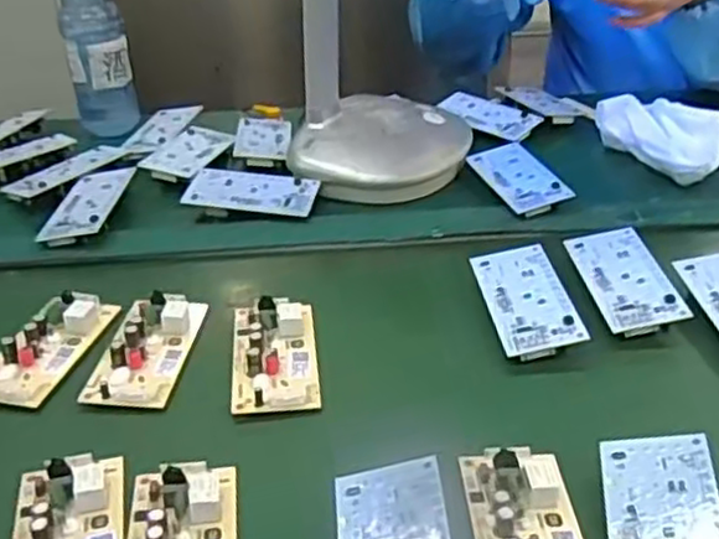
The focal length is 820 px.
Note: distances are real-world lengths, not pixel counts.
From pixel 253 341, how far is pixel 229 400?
0.05 meters

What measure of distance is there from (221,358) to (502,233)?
25.3 cm

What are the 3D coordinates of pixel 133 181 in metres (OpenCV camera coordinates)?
(-0.209, -0.082, 0.765)

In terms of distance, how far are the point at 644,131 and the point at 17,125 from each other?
0.65m

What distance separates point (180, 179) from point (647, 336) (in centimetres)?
44.4

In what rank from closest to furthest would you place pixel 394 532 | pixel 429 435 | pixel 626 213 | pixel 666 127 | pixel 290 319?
1. pixel 394 532
2. pixel 429 435
3. pixel 290 319
4. pixel 626 213
5. pixel 666 127

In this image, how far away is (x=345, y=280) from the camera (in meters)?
0.64

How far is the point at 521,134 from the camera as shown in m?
0.84

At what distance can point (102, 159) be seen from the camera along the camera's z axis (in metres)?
0.81

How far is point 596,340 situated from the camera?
0.56 metres

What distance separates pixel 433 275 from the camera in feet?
2.09

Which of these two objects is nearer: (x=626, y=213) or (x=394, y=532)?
(x=394, y=532)

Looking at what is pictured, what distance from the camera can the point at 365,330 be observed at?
582mm

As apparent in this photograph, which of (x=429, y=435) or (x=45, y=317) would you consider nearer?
(x=429, y=435)

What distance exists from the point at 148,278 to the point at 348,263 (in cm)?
16.2

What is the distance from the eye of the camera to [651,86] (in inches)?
38.16

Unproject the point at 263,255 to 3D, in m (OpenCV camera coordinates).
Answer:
(-0.078, -0.011, 0.673)

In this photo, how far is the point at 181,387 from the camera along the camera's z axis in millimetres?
537

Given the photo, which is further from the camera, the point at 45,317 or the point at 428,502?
the point at 45,317

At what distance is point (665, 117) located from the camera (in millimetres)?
810

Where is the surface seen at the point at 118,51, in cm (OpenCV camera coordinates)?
(-25.5, -23.1, 87.0)

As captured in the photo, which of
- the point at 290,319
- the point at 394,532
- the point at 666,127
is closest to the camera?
the point at 394,532

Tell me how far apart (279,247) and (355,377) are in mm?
176
